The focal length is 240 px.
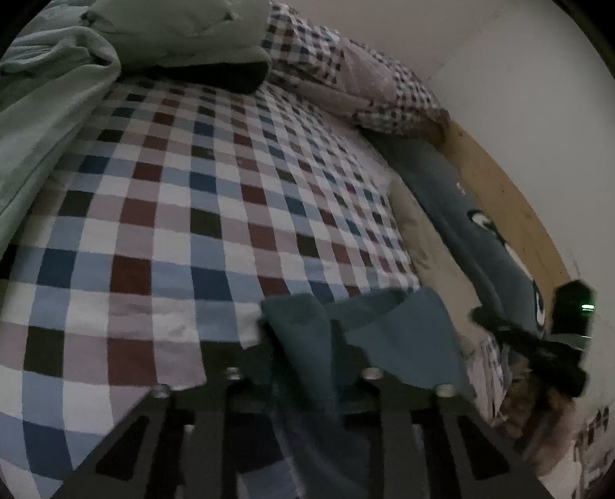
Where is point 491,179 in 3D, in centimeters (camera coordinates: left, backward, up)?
(-79.0, -79.6, 31.5)

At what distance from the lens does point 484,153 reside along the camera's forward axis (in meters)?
0.815

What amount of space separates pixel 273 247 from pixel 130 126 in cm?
18.9

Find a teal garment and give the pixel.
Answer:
(404,331)

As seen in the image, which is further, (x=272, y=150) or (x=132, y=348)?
(x=272, y=150)

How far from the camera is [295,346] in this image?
0.125 metres

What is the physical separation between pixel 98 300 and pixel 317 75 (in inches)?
26.36

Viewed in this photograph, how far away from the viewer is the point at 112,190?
12.4cm

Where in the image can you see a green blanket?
(40, 121)

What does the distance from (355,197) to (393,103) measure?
0.562 metres

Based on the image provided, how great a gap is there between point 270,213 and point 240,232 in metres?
0.046

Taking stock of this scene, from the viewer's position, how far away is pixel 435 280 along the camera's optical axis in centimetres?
38.1

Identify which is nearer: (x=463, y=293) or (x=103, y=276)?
(x=103, y=276)

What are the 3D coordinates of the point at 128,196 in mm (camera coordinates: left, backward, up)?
(121, -131, 39)

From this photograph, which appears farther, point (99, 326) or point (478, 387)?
point (478, 387)

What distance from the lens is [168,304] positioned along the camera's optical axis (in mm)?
111

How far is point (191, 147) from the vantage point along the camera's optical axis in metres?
0.201

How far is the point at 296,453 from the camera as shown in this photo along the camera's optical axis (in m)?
0.093

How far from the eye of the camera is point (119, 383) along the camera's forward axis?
7.0 cm

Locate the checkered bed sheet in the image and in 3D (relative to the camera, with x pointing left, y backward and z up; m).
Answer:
(194, 212), at (0.080, -0.160, 0.027)
